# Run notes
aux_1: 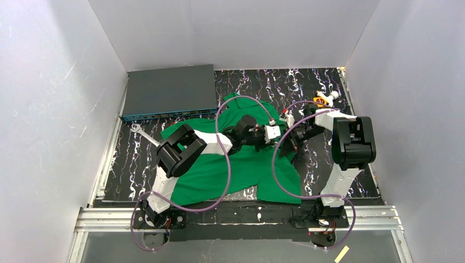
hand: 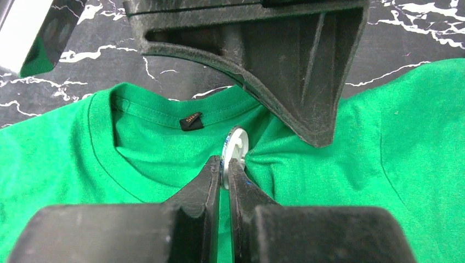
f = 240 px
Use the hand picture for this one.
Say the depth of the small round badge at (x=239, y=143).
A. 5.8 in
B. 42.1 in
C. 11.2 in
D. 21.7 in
A. 5.8 in
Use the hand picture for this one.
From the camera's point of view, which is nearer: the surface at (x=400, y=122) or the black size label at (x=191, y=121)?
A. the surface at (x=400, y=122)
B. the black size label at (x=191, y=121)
A. the surface at (x=400, y=122)
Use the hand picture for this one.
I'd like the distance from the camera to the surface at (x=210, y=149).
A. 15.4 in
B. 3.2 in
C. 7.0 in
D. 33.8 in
C. 7.0 in
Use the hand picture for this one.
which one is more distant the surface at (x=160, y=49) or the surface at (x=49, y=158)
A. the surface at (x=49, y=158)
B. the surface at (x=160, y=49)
A. the surface at (x=49, y=158)
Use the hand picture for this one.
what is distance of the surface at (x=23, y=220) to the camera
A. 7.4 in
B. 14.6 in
A. 7.4 in
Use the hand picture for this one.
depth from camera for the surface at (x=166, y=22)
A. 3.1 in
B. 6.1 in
A. 3.1 in
